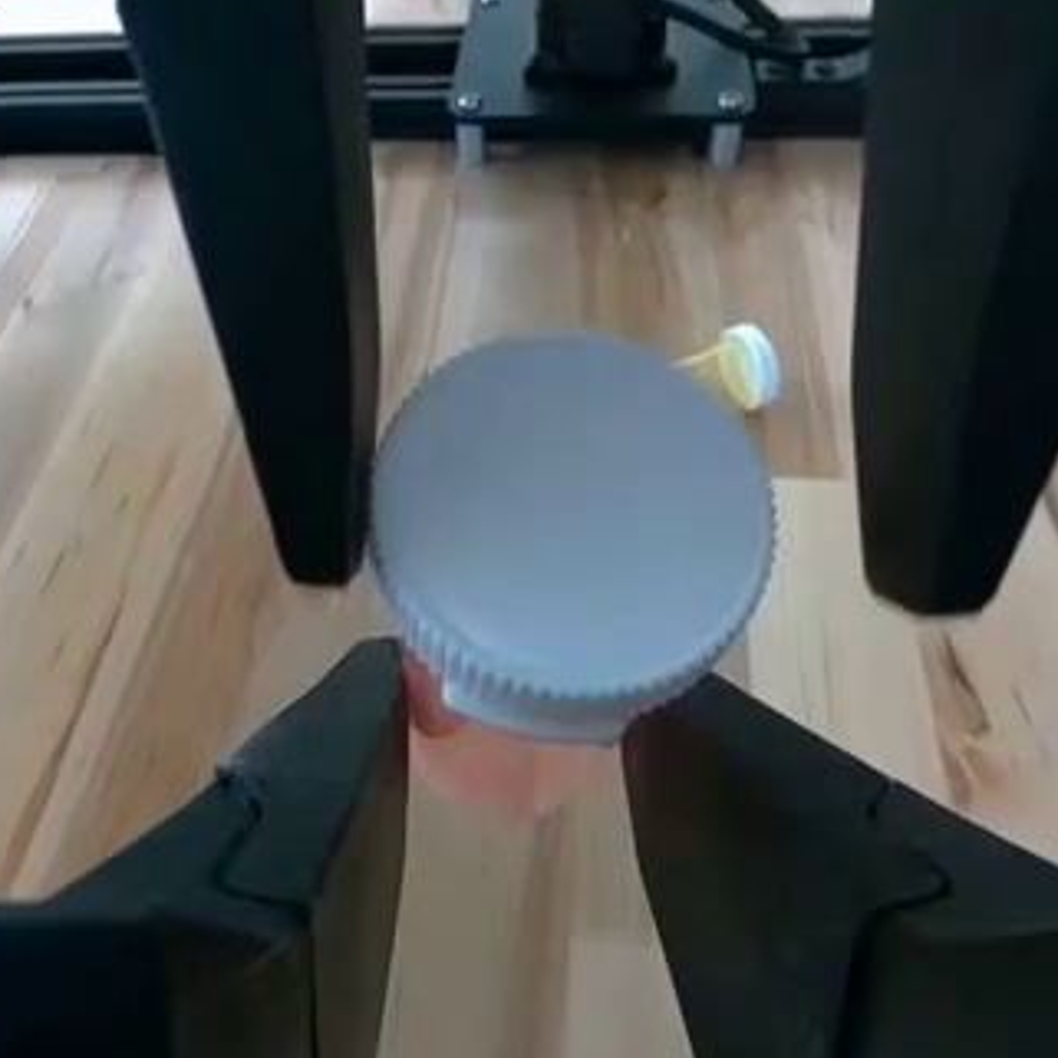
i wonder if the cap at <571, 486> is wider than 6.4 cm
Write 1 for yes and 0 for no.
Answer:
0
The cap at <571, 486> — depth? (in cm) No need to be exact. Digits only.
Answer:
7
